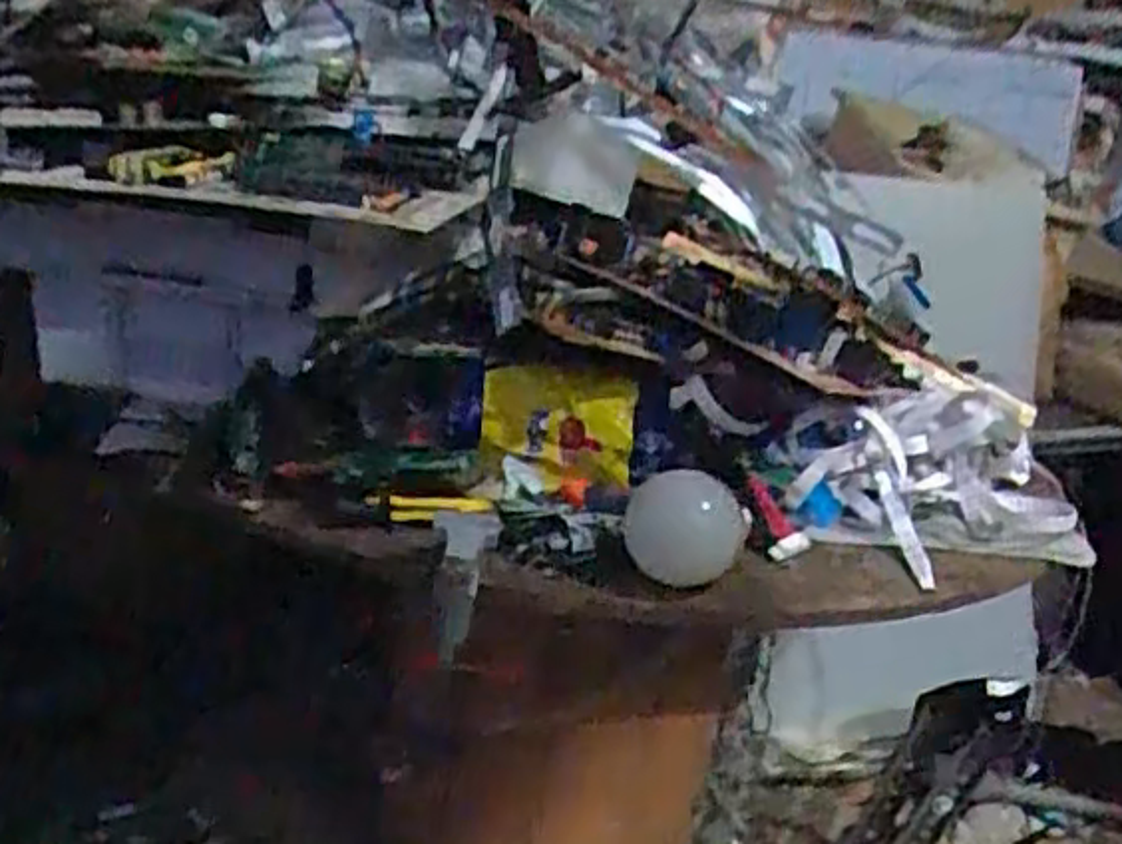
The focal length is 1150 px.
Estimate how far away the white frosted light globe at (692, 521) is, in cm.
67.1
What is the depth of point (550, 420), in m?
0.738
